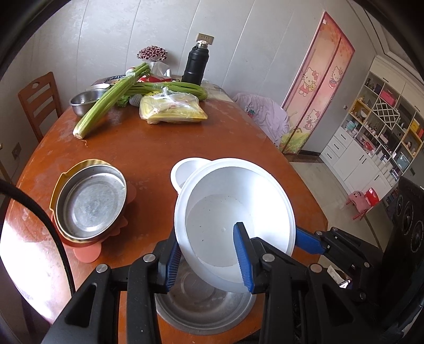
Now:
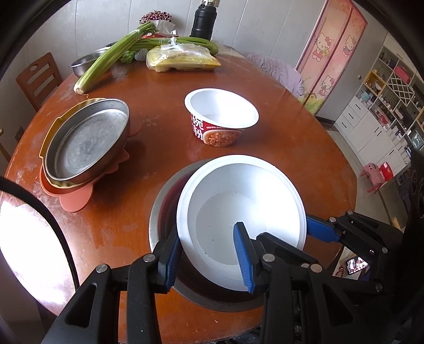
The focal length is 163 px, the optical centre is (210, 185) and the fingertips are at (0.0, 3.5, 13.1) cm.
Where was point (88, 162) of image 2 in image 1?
[94, 222]
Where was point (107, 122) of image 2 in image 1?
[107, 187]
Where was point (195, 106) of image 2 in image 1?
[180, 178]
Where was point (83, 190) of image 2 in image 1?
[92, 247]
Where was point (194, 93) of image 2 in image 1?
[179, 165]
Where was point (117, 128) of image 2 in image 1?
[116, 195]
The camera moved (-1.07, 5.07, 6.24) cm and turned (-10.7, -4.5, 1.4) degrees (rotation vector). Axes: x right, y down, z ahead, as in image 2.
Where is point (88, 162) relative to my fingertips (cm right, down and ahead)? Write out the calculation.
Match in image 1: (94, 222)
Lens distortion: too large to triangulate
Estimated depth ≈ 15.5 cm
Right of the camera ≈ -14.8 cm
Down from the camera ≈ -2.8 cm
From the fingertips = (right, down, depth) − fingertips = (-14.8, -2.8, 15.5) − (0.0, 3.5, 13.1) = (-14.8, -6.3, 2.4) cm
Is that point where the fingertips would close? no
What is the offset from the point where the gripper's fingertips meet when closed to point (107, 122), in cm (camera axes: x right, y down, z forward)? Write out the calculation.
Match in image 1: (107, 187)
Lens distortion: too large to triangulate
Estimated depth ≈ 18.3 cm
Right of the camera ≈ -14.4 cm
Down from the camera ≈ -8.7 cm
From the fingertips = (right, down, depth) − fingertips = (-14.4, -8.7, 18.3) − (0.0, 3.5, 13.1) = (-14.4, -12.2, 5.2) cm
Is that point where the fingertips would close? no
